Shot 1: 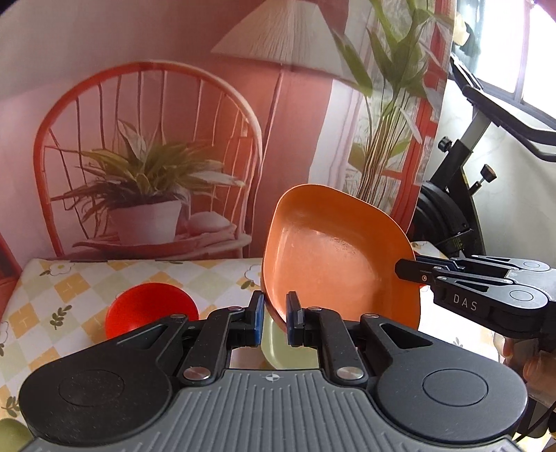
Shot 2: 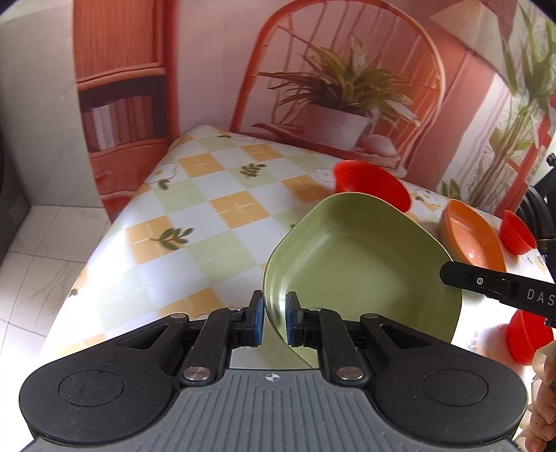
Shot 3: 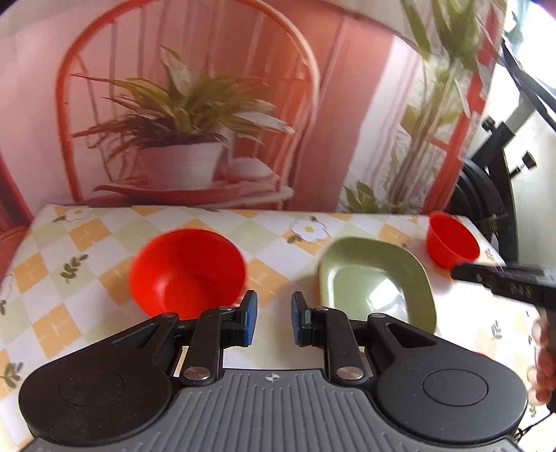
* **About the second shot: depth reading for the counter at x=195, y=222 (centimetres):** 29
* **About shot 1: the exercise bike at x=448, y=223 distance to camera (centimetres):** 70
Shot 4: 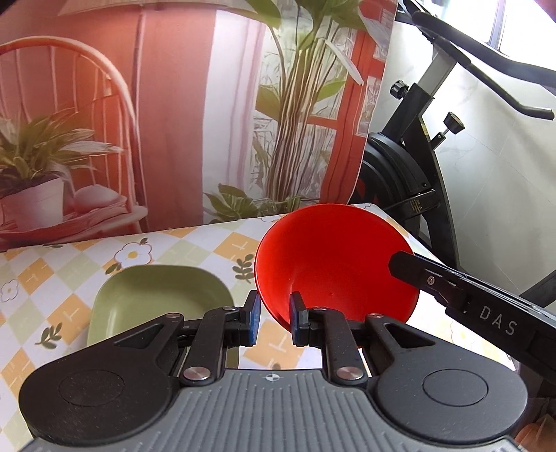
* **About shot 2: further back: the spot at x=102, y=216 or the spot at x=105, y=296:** spot at x=102, y=216
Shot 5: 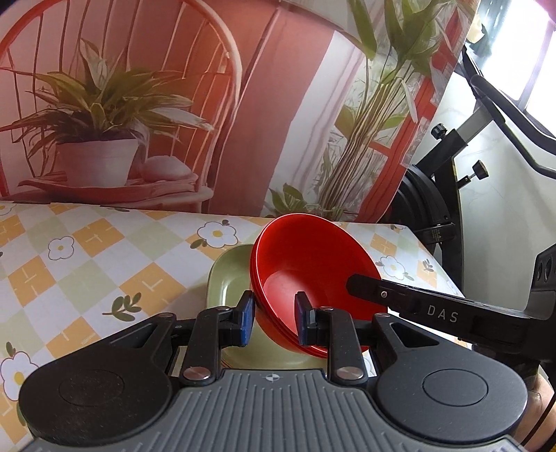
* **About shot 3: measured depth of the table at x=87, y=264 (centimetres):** 27
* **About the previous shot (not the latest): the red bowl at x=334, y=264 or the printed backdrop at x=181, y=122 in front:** red bowl
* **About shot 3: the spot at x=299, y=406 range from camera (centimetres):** 5
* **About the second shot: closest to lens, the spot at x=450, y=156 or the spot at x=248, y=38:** spot at x=248, y=38
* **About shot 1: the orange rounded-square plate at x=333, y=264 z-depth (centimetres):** 21
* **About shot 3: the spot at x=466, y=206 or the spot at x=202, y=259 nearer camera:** spot at x=202, y=259
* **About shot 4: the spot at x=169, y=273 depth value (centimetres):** 26
